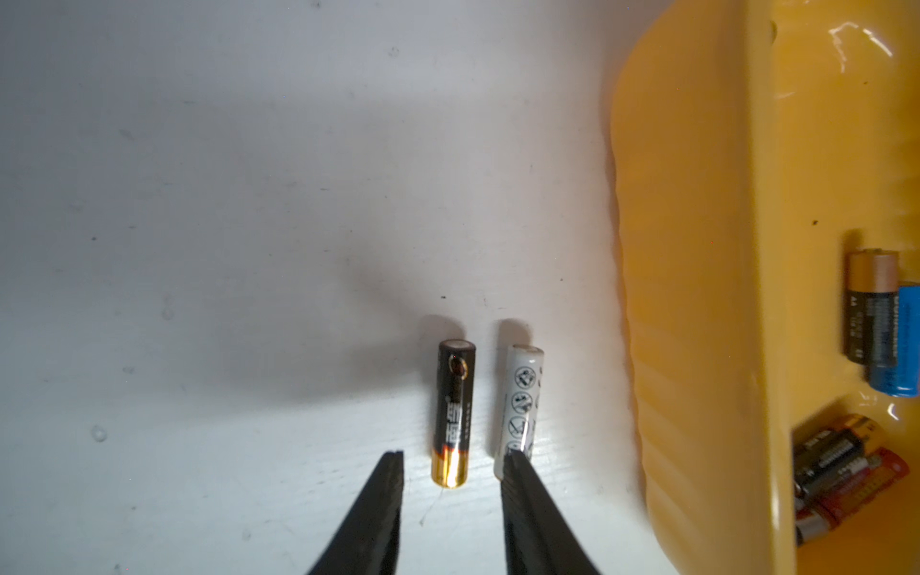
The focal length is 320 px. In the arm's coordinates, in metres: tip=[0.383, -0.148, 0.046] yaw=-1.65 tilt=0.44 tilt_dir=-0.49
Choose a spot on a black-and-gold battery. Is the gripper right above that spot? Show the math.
Black-and-gold battery: pixel (453, 418)
Going straight down, the gripper lands at: (445, 428)
Gap right in the picture: about 0.003 m
Gap up in the picture: about 0.003 m
Picture right, in the arm's axes = (cos(yaw), sin(yaw)) = (cos(-1.65), sin(-1.65)) = (-0.079, -0.997)
Picture up, in the arm's axes = (-sin(yaw), cos(yaw)) = (0.997, -0.079)
Move = gap right * picture right + gap up * picture up = 0.003 * (-0.079, -0.997) + 0.003 * (0.997, -0.079) = (0.003, -0.003) m
Goal = tip + move = (0.383, -0.148) + (0.003, -0.003) = (0.386, -0.151) m
Distance to move = sqrt(0.003^2 + (-0.003)^2) = 0.004 m
Lined up (within 0.02 m)? 0.004 < 0.02, so yes
